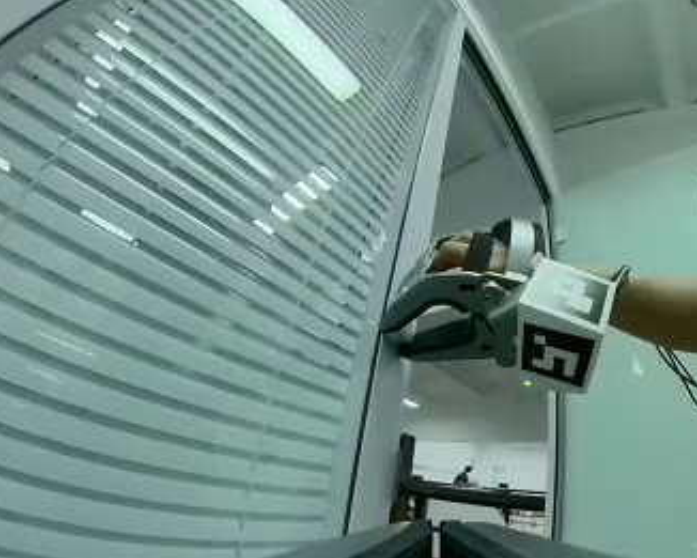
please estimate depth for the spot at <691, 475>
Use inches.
That's 18.1 in.

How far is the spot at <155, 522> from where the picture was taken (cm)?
Roughly 17.0 cm from the viewpoint.

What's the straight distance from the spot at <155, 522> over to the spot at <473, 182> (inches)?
It's about 124.1 in.

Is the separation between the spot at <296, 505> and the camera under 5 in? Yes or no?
No

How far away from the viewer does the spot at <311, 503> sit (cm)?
About 23.9 cm.

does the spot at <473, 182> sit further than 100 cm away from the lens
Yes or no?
Yes

